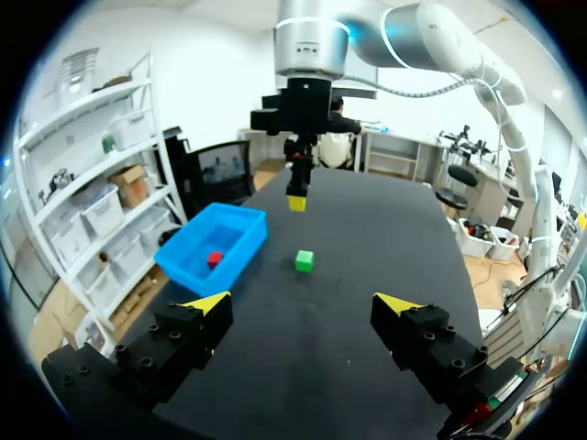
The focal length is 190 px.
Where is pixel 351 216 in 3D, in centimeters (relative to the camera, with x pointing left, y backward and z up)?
(-14.5, -55.1, 2.2)

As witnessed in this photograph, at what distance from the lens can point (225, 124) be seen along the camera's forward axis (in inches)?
86.17

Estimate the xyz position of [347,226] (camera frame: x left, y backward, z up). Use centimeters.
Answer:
(-12.1, -51.0, -0.7)

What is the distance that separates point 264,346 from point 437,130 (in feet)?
11.419

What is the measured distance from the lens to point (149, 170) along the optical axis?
1310mm

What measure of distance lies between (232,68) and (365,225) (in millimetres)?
2783

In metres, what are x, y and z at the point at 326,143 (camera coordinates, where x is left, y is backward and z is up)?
(-0.264, -1.894, 0.848)

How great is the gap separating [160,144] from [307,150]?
139.9 centimetres

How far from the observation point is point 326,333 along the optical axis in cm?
27.4

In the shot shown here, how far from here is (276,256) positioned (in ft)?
1.386

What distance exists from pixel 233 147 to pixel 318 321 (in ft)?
3.613

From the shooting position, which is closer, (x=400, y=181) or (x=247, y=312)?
(x=247, y=312)

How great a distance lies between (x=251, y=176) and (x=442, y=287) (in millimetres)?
1293

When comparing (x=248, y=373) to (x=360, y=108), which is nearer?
(x=248, y=373)

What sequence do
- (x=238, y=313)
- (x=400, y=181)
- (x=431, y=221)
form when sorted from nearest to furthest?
(x=238, y=313)
(x=431, y=221)
(x=400, y=181)

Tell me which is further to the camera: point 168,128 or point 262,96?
point 262,96

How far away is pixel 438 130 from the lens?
7.490ft

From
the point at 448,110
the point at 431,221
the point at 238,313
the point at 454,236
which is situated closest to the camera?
the point at 238,313

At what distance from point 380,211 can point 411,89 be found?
3013mm

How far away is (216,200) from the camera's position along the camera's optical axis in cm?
124.8

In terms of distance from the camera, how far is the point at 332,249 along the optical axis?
0.438 m

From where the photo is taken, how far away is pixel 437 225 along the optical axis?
0.508 metres

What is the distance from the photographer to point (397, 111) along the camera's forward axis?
7.976ft
